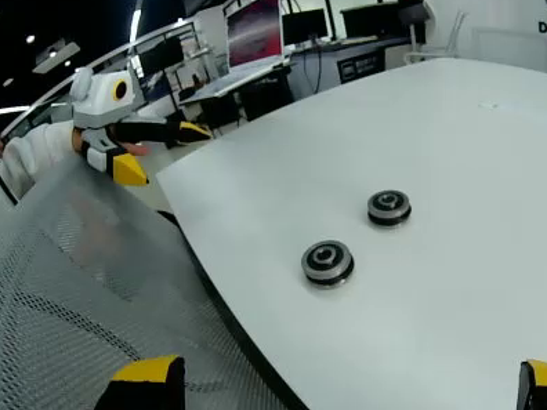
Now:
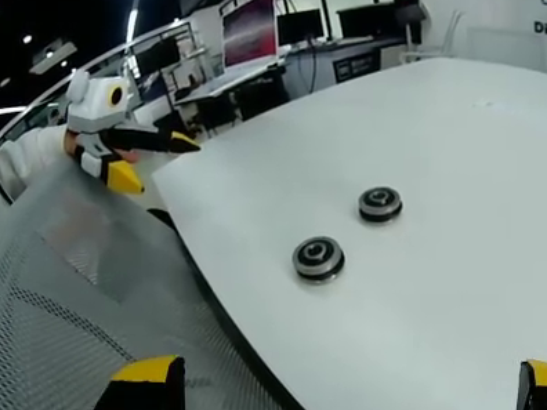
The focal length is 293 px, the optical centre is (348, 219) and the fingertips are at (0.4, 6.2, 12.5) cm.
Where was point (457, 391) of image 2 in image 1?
[464, 396]
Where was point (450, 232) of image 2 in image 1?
[459, 237]
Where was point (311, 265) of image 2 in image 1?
[320, 270]
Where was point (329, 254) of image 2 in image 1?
[338, 259]
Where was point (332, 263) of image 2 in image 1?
[342, 268]
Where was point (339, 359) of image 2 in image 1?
[348, 365]
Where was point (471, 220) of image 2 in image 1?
[479, 224]
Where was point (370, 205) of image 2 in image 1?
[379, 208]
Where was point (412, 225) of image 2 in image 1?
[420, 228]
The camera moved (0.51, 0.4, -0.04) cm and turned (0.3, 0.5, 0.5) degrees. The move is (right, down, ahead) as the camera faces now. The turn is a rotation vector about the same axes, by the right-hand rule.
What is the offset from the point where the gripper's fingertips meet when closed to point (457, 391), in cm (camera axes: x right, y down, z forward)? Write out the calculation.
In image 1: (464, 396)
Lens distortion: too large to triangulate
Depth by eye ~ 15.1 cm
Right of the camera ~ 6.8 cm
Down from the camera ~ 10.7 cm
From the fingertips = (right, down, depth) - fingertips = (6.8, 10.7, 15.1) - (0.4, 6.2, 12.5) = (6.4, 4.5, 2.6) cm
Is that point where the fingertips would close? no
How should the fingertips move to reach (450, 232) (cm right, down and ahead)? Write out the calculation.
In image 1: (459, 237)
Lens distortion: small
Corrected for the turn = (459, 237) rotated by (-0.3, -0.5, -0.5) degrees = (456, 238)
Disparity in x = 456 - 450 = 6 px, too small to triangulate
Depth by eye ~ 26.2 cm
Right of the camera ~ 9.5 cm
Down from the camera ~ 1.2 cm
From the fingertips = (right, down, depth) - fingertips = (9.5, 1.2, 26.2) - (0.4, 6.2, 12.5) = (9.1, -5.0, 13.7) cm
Is that point where the fingertips would close? no
